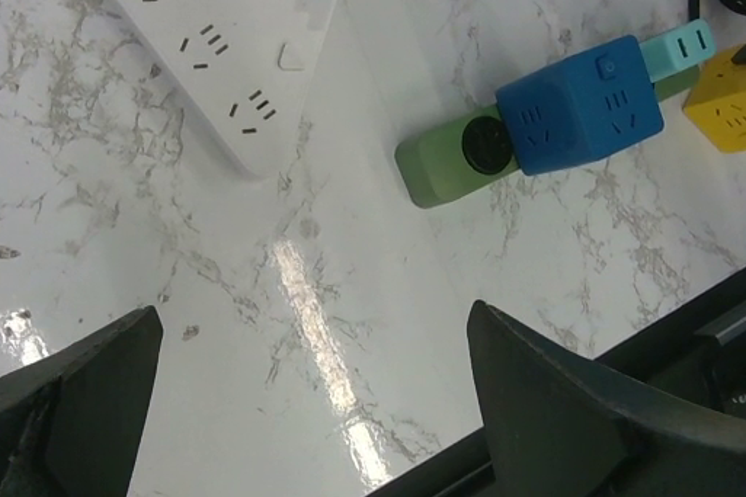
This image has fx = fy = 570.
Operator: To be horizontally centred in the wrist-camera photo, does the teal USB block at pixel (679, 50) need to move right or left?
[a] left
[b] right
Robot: [a]
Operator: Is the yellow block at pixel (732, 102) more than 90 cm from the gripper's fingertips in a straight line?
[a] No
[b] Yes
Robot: [a]
